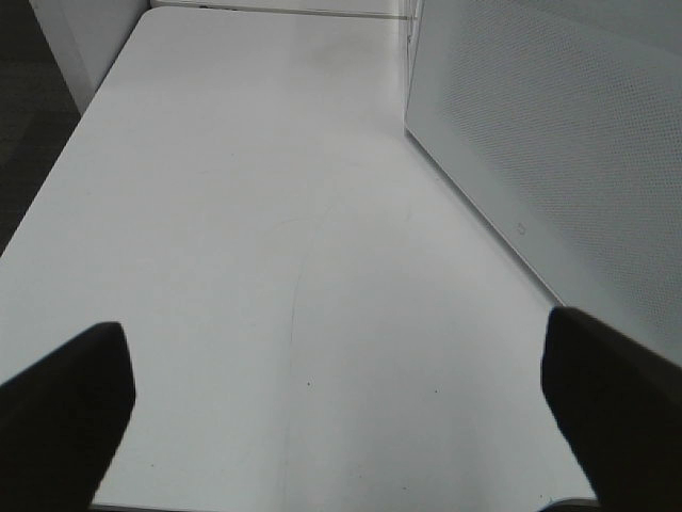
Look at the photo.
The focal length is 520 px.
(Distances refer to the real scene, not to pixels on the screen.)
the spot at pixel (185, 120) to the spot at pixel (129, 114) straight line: 2.4in
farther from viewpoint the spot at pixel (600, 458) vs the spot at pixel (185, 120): the spot at pixel (185, 120)
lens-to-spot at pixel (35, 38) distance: 74.7in
